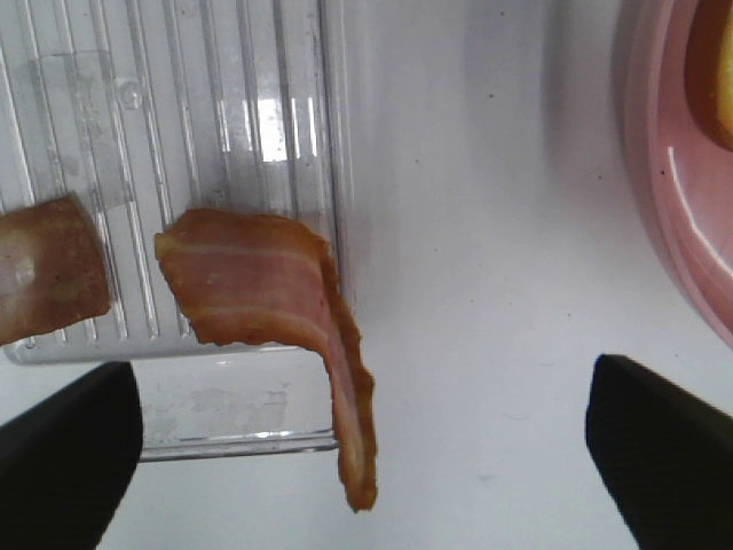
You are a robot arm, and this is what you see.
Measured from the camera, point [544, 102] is 18.6 centimeters away.
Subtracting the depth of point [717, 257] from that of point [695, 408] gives -9.9 centimeters.
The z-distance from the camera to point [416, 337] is 20.9 centimeters.
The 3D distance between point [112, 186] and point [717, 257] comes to 20.5 centimeters.
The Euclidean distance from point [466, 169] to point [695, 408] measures 11.3 centimeters.
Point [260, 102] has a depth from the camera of 18.3 centimeters.
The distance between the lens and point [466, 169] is 19.1 centimeters.
